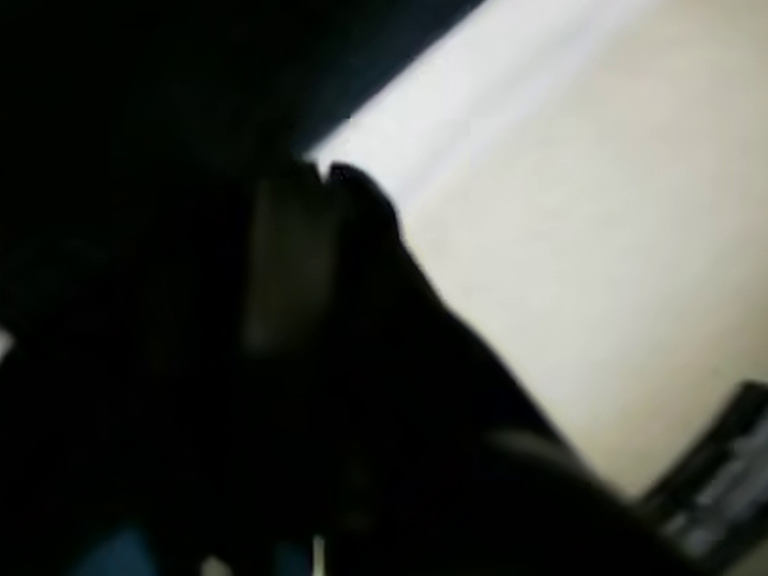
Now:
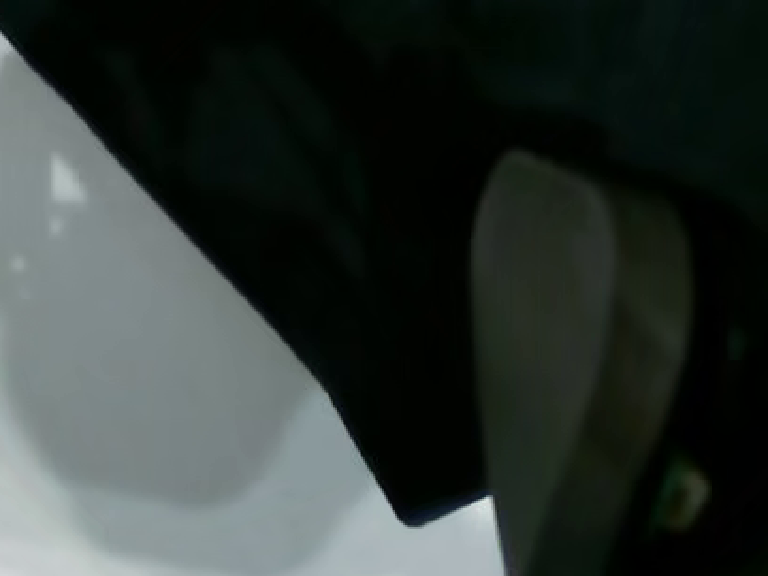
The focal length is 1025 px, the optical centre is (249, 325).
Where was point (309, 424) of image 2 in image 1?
out of view
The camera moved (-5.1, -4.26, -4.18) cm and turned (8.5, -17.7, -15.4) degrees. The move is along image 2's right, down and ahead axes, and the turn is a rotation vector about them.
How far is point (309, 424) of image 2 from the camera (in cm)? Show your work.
In image 1: out of view, so can't triangulate
Estimated depth ~ 22.3 cm
